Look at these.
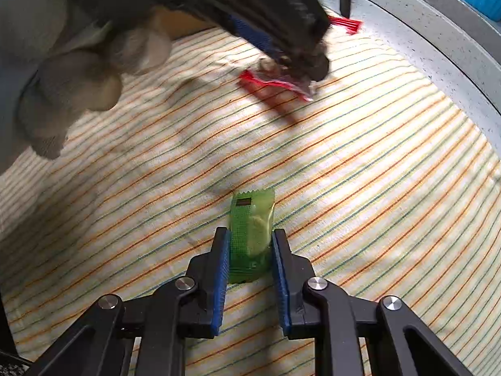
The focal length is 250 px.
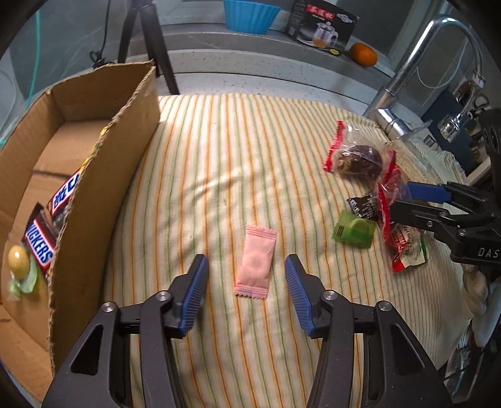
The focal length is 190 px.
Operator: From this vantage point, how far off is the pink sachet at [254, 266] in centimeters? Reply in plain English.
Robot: That's 12.4 cm.
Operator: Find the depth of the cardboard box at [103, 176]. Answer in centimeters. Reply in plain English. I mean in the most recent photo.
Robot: About 8.6 cm from the camera.
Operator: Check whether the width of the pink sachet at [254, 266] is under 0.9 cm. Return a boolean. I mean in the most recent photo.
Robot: False
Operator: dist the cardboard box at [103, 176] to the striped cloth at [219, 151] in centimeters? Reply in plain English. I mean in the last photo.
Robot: Roughly 10.0 cm.
